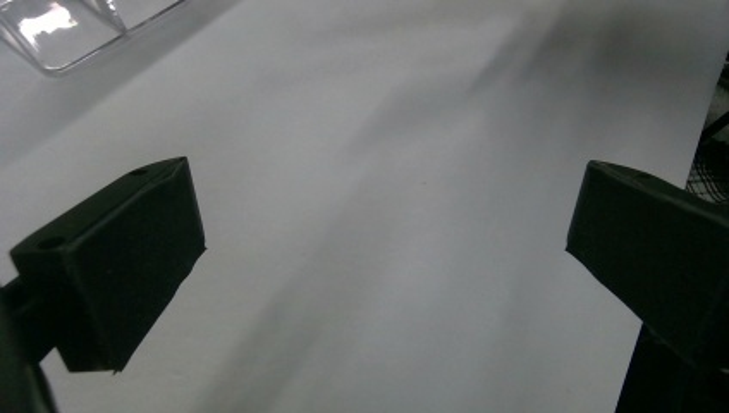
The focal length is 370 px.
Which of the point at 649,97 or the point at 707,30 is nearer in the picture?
the point at 649,97

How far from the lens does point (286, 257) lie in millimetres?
165

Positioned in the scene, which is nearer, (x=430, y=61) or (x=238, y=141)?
(x=238, y=141)

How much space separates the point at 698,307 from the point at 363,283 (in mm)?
119

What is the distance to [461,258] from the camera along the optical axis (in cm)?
17.7

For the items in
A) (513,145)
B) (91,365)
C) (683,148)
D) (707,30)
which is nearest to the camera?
(91,365)

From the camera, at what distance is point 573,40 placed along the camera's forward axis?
26.0 centimetres

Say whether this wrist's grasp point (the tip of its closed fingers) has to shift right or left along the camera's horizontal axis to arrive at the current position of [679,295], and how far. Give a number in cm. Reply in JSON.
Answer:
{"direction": "right", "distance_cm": 5.0}

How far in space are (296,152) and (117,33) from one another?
4.77 inches

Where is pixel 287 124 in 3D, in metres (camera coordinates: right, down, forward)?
(-0.040, -0.043, 0.194)

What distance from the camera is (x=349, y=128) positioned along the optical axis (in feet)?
0.652

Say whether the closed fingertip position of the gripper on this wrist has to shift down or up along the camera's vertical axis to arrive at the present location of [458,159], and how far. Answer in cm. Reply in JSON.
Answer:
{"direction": "up", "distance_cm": 2.1}

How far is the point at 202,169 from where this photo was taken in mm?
176

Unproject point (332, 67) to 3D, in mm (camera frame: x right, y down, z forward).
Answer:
(-18, -80, 215)

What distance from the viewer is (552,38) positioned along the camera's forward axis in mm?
257

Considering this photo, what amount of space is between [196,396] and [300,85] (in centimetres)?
15.6

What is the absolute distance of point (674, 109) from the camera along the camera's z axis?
0.246m

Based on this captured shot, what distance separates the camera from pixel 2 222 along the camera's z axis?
153 millimetres

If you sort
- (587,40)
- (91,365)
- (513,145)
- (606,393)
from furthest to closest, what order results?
(587,40)
(513,145)
(606,393)
(91,365)

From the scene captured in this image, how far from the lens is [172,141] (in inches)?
7.08

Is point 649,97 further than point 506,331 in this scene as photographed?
Yes

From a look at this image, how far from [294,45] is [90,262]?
0.626 ft

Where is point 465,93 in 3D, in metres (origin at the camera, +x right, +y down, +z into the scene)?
(0.060, -0.067, 0.222)

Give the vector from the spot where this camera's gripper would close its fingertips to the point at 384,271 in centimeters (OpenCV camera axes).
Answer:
(0.4, 3.4, 6.1)

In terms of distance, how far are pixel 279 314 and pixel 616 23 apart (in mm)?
312

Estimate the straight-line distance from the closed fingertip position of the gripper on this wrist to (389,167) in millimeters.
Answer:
86

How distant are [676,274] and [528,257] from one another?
0.121 metres
